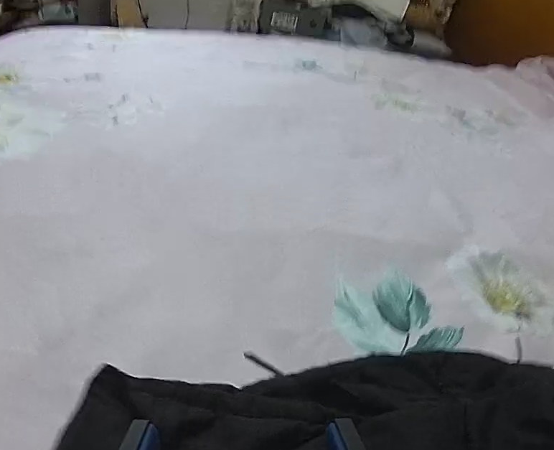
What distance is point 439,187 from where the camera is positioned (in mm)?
436

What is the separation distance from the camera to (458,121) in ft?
2.113

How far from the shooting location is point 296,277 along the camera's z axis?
11.28 inches

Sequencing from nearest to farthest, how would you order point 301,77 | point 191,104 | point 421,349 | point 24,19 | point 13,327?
point 13,327 → point 421,349 → point 191,104 → point 301,77 → point 24,19

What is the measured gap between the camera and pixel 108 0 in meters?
1.457

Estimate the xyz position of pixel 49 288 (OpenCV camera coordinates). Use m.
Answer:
(-0.134, 0.033, 0.235)

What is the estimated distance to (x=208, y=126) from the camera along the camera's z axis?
45.1 cm

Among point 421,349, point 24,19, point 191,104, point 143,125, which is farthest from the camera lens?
point 24,19

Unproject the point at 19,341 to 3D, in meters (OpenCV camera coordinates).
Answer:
(-0.136, 0.057, 0.199)

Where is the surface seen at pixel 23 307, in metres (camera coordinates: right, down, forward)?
(-0.144, 0.042, 0.219)

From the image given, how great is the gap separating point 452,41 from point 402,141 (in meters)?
1.547

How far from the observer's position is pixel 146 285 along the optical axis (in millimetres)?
253

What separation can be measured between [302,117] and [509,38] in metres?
1.338

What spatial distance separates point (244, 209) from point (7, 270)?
6.91 inches

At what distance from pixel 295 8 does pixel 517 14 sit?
0.809 metres

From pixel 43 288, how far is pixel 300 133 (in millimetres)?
319

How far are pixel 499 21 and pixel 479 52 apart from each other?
0.577 feet

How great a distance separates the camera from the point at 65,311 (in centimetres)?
22.4

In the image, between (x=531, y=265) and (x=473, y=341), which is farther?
(x=531, y=265)

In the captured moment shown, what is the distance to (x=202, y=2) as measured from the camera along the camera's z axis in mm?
1642

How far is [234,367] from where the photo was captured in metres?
0.222

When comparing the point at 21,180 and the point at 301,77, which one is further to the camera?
the point at 301,77
